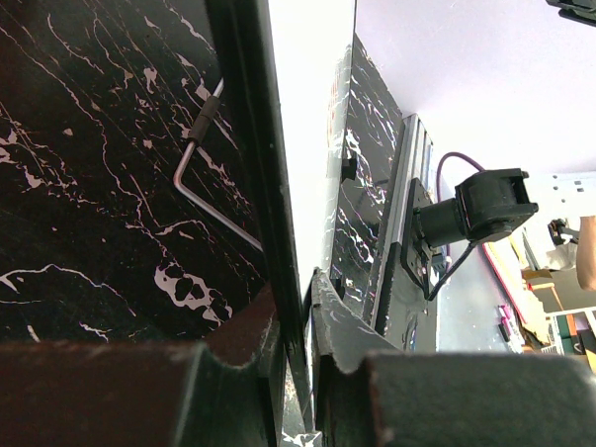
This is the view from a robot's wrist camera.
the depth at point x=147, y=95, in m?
0.267
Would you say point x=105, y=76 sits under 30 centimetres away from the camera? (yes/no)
yes
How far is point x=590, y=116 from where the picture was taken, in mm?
711
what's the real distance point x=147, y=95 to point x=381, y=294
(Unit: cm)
32.1
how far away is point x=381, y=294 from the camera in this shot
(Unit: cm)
44.9
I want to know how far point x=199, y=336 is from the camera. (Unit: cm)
24.0
